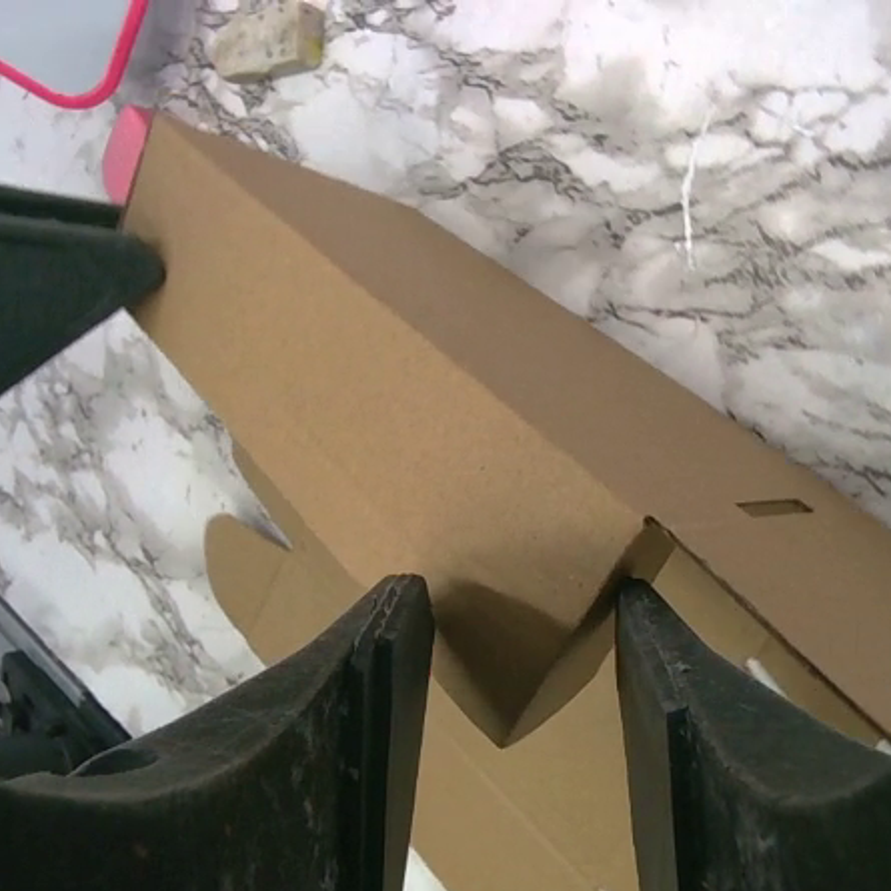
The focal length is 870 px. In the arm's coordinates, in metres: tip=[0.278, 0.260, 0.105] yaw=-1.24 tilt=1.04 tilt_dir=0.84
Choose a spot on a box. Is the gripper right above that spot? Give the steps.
Box: pixel (483, 455)
Where the gripper would land: (519, 596)
Gap right in the picture: about -0.005 m
Gap up in the picture: about 0.024 m
Picture right, in the arm's axes = (cos(yaw), sin(yaw)) = (cos(-1.24), sin(-1.24)) = (0.325, -0.946)
Picture up, in the arm's axes = (-sin(yaw), cos(yaw)) = (0.946, 0.325)
Move = gap right * picture right + gap up * picture up = -0.005 * (0.325, -0.946) + 0.024 * (0.946, 0.325) = (0.021, 0.013) m
Target = tip + move = (0.278, 0.260) + (0.021, 0.013) = (0.299, 0.273) m
Length of the move = sqrt(0.021^2 + 0.013^2) = 0.025 m
Lined up (within 0.02 m)? 0.025 >= 0.02, so no
